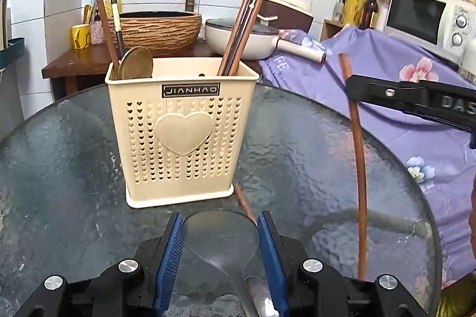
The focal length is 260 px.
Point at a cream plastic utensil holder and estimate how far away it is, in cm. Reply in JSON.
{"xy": [179, 122], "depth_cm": 23.9}
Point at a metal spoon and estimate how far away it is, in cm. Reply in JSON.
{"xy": [137, 62], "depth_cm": 23.8}
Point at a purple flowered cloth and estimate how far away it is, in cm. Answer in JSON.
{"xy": [437, 154], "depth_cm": 55.5}
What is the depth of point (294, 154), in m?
0.423
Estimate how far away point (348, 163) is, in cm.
41.9
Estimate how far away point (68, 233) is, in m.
0.241
